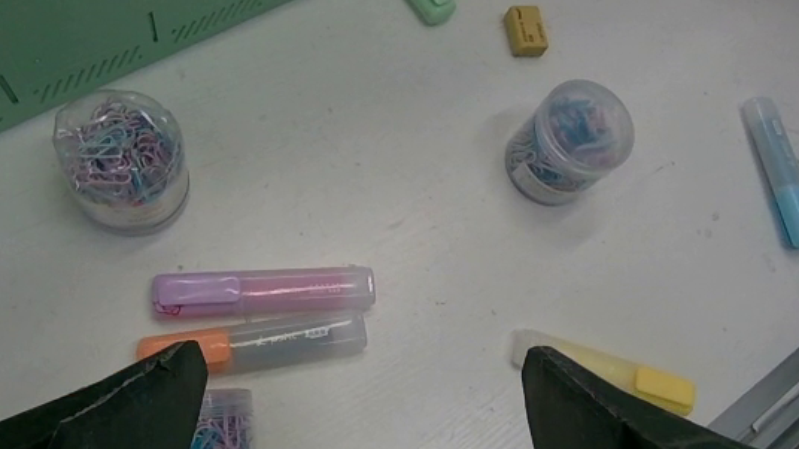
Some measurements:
1. Could you tell me the width of the small tan eraser at pixel (523, 18)?
0.025m.
2. Grasp planning: width of the pink highlighter at pixel (331, 287)?
0.021m.
3. What is the real-world size of the pink highlighter at pixel (331, 287) at its longest?
0.115m.
4. Distance of the yellow highlighter at pixel (656, 387) from the lens?
0.348m.
5. how far between the pink highlighter at pixel (331, 287) and the small tan eraser at pixel (523, 18)
0.235m.
